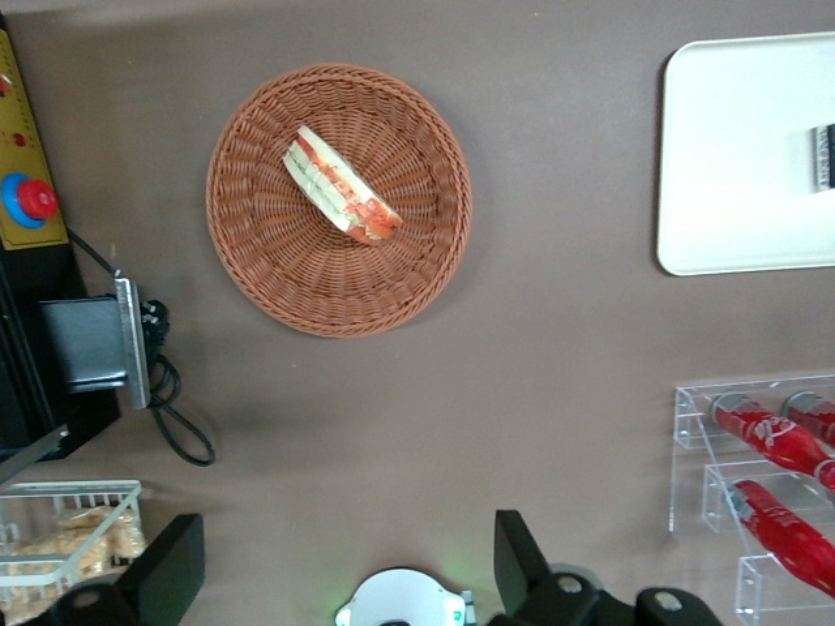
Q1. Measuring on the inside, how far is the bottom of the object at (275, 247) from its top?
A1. 4.8 cm

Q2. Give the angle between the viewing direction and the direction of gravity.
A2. 11°

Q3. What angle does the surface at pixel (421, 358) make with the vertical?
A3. 90°

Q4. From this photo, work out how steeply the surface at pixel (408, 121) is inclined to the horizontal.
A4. 47°

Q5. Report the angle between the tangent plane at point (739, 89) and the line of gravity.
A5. 90°

